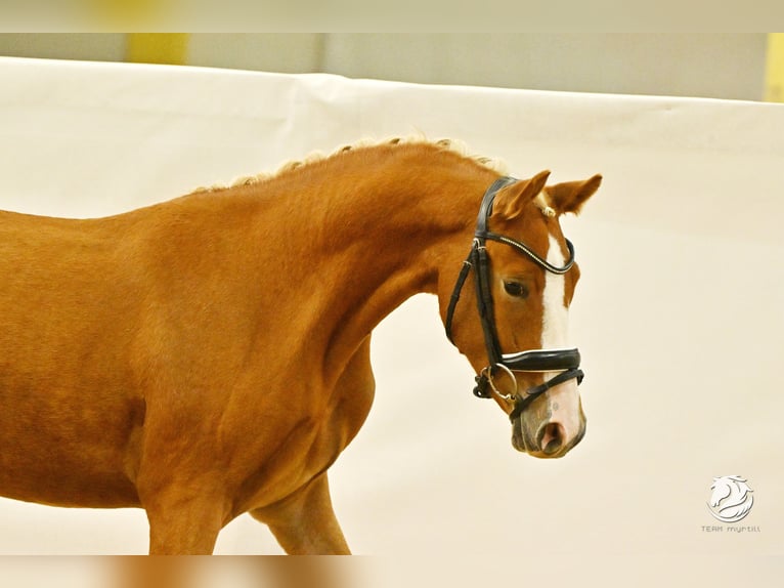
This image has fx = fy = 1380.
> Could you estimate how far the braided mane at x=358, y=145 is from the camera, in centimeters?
Roughly 318.0 centimeters.
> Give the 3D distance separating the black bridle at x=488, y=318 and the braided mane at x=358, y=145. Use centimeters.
Roughly 53.0 centimeters.
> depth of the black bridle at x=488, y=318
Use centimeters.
Roughly 296.7 centimeters.
